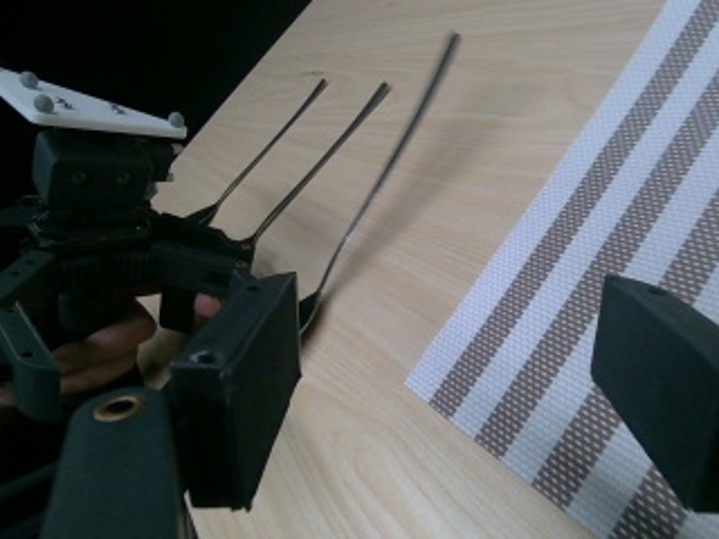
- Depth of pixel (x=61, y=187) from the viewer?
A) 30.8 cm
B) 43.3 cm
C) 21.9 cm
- C
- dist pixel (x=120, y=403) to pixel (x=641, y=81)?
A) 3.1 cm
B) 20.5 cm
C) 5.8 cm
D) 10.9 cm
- B
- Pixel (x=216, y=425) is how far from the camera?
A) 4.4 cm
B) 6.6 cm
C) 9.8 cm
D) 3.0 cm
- B
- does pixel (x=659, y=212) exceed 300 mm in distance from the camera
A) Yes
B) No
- B
